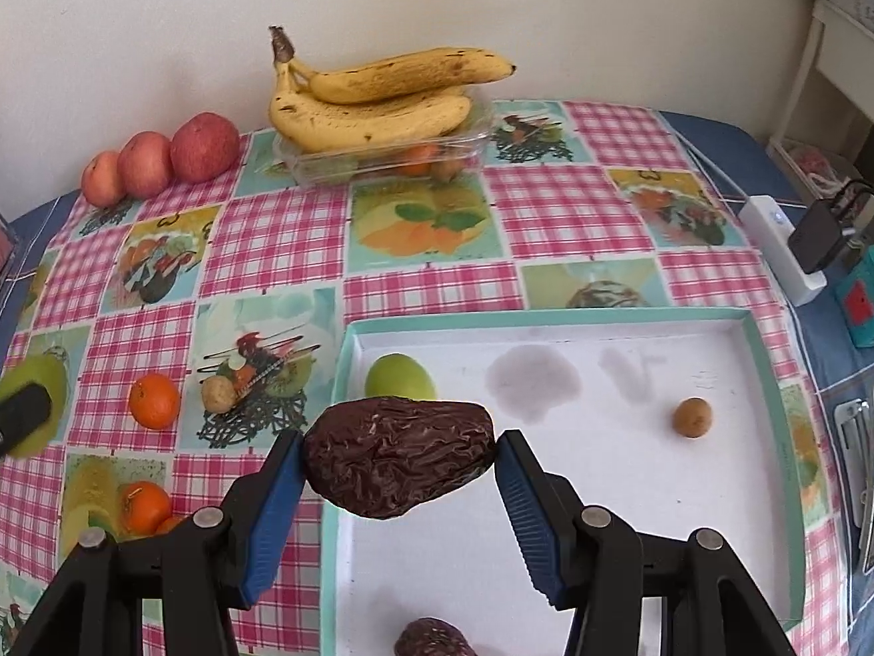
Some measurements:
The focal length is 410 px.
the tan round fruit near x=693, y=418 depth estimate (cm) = 19.3
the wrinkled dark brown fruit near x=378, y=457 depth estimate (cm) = 9.8
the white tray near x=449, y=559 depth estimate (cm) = 19.3
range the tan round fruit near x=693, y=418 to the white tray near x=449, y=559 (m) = 0.164
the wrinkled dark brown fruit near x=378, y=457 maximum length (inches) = 2.0
